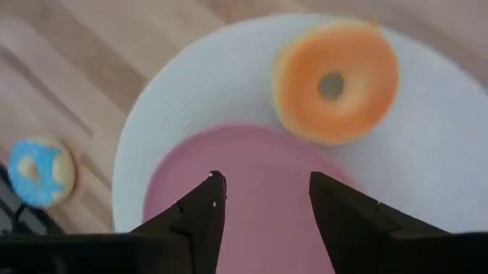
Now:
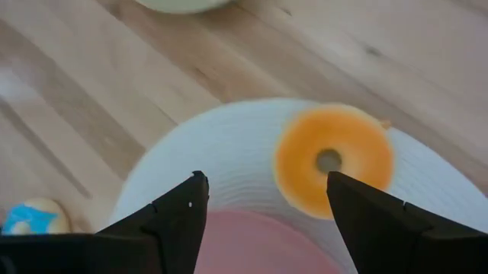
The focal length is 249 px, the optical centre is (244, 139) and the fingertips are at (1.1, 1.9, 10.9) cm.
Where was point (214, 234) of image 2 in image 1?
[218, 156]
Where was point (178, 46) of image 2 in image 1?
out of view
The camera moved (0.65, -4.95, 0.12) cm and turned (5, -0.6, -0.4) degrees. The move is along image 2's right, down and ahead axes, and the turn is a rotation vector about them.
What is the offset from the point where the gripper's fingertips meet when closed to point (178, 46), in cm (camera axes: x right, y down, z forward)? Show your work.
Match in image 1: out of view, so can't triangulate
Estimated depth ~ 23.6 cm
Right of the camera = (x - centre x) * depth / focal length = (178 - 244) * 23.6 / 249 = -6.3 cm
Down from the camera = (y - centre y) * depth / focal length = (46 - 139) * 23.6 / 249 = -8.8 cm
From the fingertips = (right, down, depth) - fingertips = (-6.3, -8.8, 23.6) - (1.1, 1.9, 10.9) = (-7.4, -10.7, 12.7) cm
Between the fingers? no
